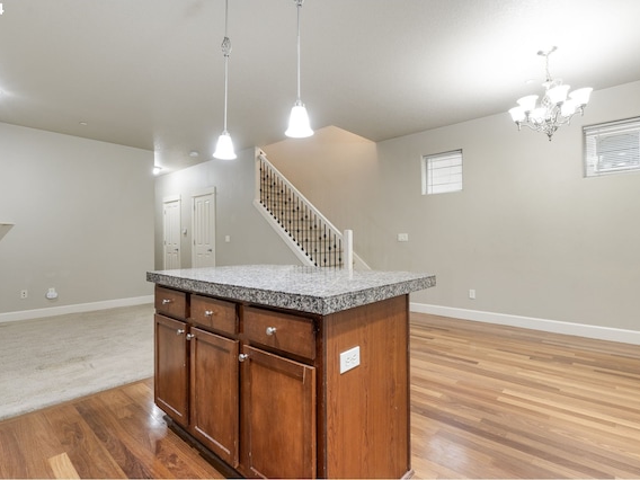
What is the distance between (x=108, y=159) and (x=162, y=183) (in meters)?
3.04

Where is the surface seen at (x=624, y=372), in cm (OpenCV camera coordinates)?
(259, 113, 292)

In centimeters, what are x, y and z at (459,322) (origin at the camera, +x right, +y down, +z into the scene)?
(189, 112, 462)

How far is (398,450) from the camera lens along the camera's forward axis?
1.55m

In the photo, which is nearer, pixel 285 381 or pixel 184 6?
pixel 285 381

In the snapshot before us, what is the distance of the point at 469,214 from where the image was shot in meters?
4.78

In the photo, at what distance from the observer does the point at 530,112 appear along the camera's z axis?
3.33 metres

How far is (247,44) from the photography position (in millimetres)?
2811

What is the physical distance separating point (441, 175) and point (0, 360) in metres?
5.66

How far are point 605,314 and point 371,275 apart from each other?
370cm

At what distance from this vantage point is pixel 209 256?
6.97 meters

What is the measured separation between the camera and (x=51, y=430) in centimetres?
201

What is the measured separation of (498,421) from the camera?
2144mm

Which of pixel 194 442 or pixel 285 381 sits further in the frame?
pixel 194 442

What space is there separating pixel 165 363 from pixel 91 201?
4.62m

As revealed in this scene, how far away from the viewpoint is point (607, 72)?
3420mm

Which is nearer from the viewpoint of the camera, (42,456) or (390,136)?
(42,456)

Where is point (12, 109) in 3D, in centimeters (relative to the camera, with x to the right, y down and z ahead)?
(-385, -163, 413)

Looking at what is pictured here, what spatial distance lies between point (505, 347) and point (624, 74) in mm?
3027

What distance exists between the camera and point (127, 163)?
5.89 m

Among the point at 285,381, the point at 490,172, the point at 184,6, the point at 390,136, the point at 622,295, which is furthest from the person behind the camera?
the point at 390,136

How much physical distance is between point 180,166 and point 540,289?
7082 mm

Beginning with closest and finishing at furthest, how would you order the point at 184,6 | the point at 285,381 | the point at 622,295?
the point at 285,381
the point at 184,6
the point at 622,295
